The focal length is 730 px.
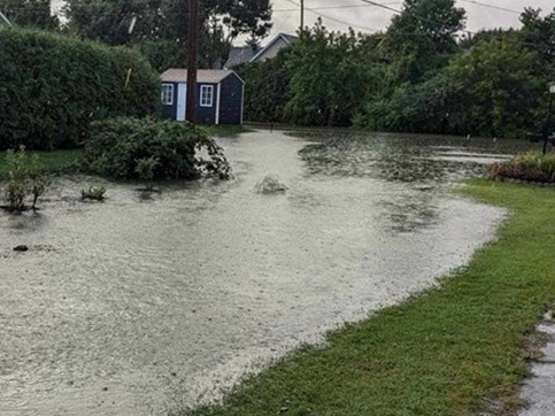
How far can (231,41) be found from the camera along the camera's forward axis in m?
56.8

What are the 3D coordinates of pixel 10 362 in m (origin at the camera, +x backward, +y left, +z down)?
(-4.01, 1.52, 0.88)

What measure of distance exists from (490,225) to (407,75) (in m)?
16.0

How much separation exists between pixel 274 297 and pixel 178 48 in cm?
4335

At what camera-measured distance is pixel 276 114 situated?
4612 centimetres

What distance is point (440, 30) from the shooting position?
17.9 m

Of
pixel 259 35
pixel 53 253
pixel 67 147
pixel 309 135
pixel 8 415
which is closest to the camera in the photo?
pixel 8 415

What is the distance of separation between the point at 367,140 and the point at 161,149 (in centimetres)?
1705

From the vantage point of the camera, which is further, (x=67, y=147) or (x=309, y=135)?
(x=309, y=135)

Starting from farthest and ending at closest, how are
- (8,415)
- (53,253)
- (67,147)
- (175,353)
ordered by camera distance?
(67,147) → (53,253) → (175,353) → (8,415)

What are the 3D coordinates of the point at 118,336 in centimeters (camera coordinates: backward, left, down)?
(-460, 102, 82)

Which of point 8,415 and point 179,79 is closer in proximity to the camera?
point 8,415

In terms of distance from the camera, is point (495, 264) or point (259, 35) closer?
point (495, 264)

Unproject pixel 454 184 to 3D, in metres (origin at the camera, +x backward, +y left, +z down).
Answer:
(-14.97, -3.48, -0.47)

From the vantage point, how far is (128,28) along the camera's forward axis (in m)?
49.3

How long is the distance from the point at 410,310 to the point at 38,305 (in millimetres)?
2720

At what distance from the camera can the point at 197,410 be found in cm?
349

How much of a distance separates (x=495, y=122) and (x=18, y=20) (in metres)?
32.2

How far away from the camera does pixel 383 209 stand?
11.0 meters

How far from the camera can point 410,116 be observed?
96.7 feet

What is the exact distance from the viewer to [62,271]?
6.27 m

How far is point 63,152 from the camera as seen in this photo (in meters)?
17.7

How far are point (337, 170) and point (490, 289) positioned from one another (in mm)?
11101
